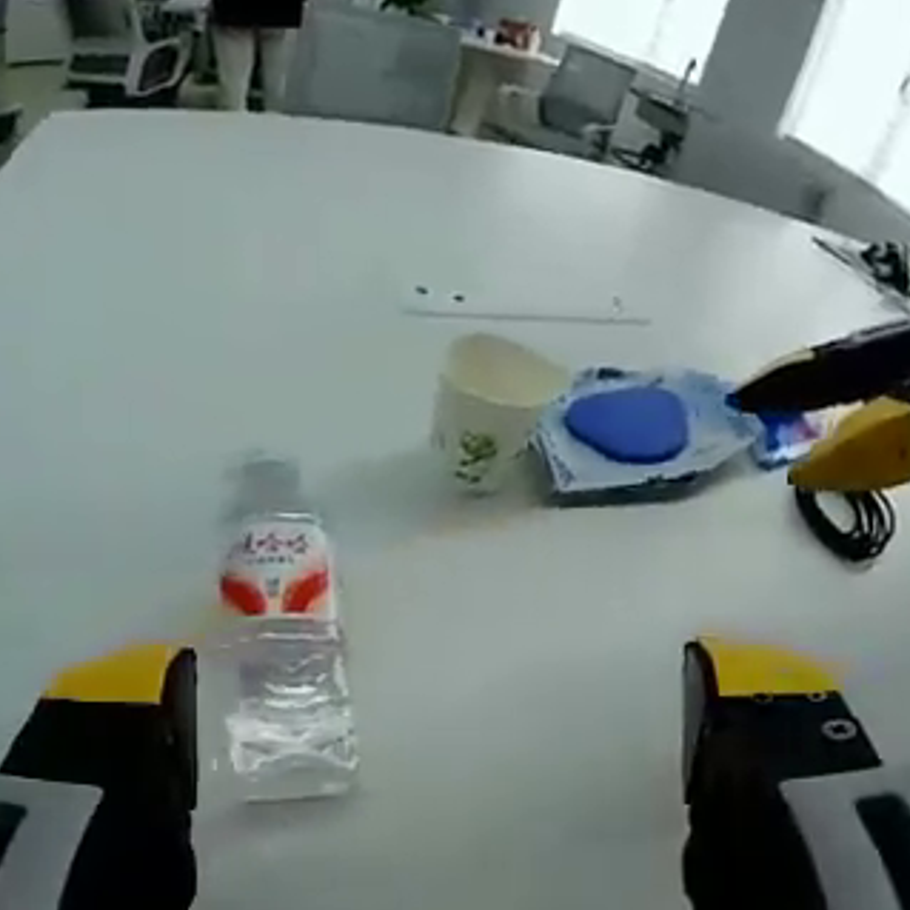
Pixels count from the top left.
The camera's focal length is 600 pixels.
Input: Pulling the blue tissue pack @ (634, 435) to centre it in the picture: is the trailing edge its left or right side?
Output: Right.
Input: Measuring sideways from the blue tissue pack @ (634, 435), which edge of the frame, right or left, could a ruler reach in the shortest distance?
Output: Right.
